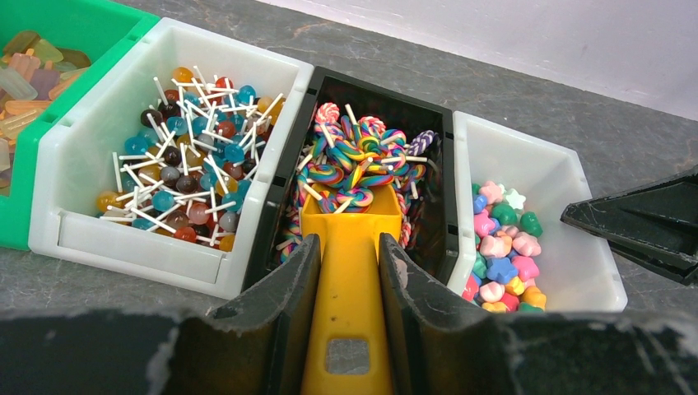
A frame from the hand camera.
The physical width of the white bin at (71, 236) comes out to 12 cm.
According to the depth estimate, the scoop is 11 cm from the camera.
